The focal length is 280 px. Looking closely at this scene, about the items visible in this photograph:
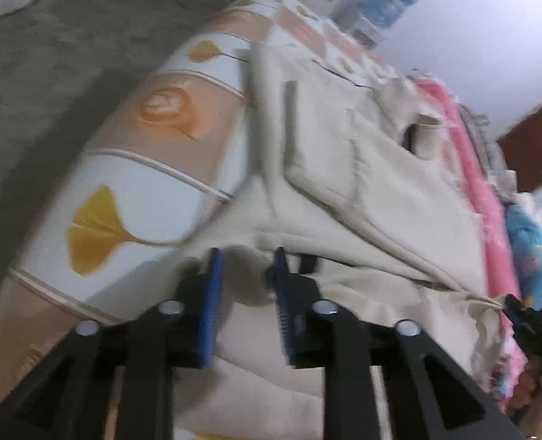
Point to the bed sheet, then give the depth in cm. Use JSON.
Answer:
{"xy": [138, 190], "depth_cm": 14.1}

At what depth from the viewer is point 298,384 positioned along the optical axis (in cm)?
13.2

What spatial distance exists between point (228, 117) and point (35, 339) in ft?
0.63

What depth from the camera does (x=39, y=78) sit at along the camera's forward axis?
51.0 cm

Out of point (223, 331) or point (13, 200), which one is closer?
point (223, 331)

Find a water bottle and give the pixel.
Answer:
[386, 2]

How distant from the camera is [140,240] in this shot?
0.434 ft

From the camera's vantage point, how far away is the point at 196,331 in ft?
0.24

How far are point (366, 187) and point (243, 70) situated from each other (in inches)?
5.98

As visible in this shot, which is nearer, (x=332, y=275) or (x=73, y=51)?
(x=332, y=275)

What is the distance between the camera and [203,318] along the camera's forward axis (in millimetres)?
77

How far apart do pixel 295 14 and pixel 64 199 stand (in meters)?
0.44

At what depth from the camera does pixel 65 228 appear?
115 millimetres

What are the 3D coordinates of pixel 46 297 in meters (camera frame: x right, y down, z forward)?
(-0.106, 0.042, 0.097)

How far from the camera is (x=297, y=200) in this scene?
7.28 inches

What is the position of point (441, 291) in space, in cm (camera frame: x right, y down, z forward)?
(20.6, 9.1, 28.0)

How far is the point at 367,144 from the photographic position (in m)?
0.26

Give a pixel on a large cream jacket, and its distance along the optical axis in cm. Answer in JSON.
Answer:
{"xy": [372, 190], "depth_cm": 23.3}

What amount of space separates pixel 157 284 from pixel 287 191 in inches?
3.92

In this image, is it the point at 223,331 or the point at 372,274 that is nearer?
the point at 223,331
